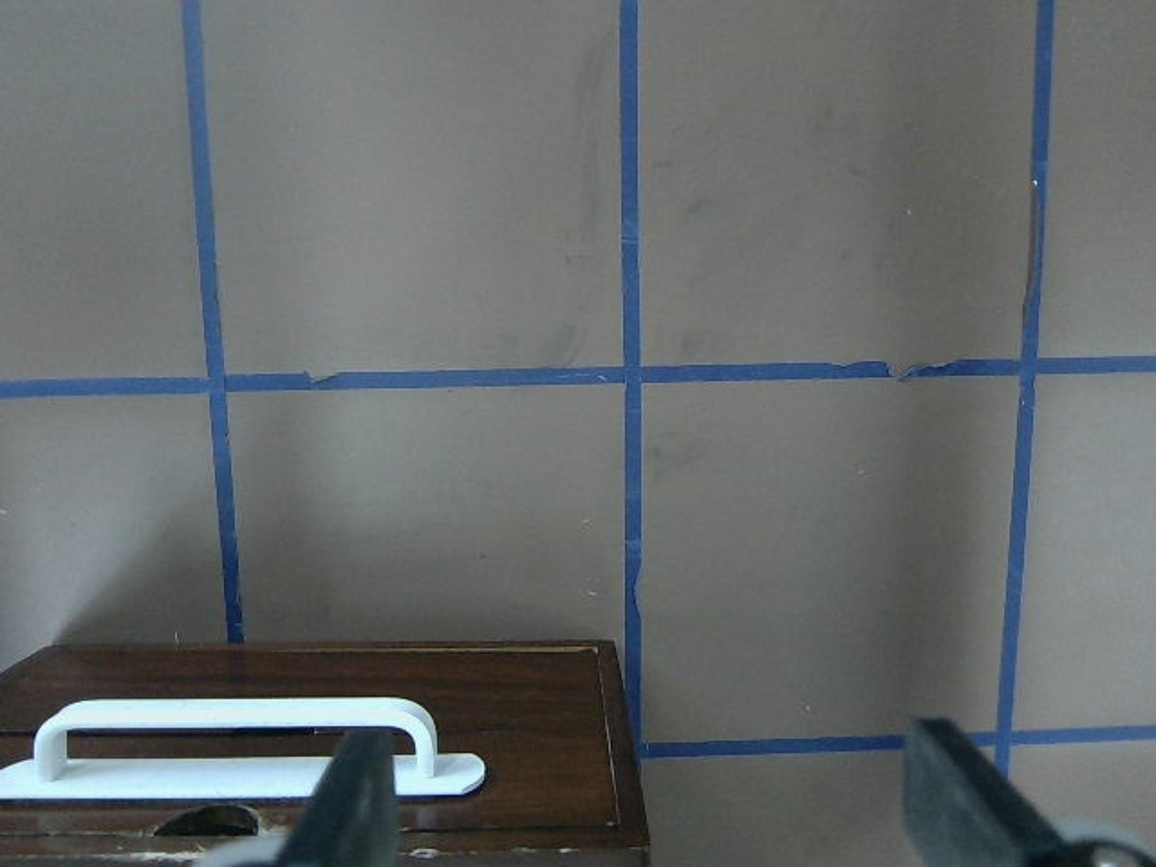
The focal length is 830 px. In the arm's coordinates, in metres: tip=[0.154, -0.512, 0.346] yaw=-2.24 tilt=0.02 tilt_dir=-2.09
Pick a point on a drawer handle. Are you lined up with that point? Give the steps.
Drawer handle: at (430, 772)
Going straight down, the gripper lands at: (594, 477)
Offset right in the picture ≈ -0.075 m
Offset up in the picture ≈ -0.102 m
Picture right, in the arm's axes = (cos(yaw), sin(yaw)) = (cos(-2.24), sin(-2.24)) = (-0.620, -0.784)
Picture up, in the arm's axes = (-sin(yaw), cos(yaw)) = (0.784, -0.620)
Move = offset right * picture right + offset up * picture up = -0.075 * (-0.620, -0.784) + (-0.102) * (0.784, -0.620) = (-0.033, 0.122) m
Goal = tip + move = (0.154, -0.512) + (-0.033, 0.122) = (0.121, -0.390) m
Distance to move = sqrt((-0.033)^2 + 0.122^2) = 0.126 m
Lined up (within 0.02 m)? 0.126 >= 0.02, so no
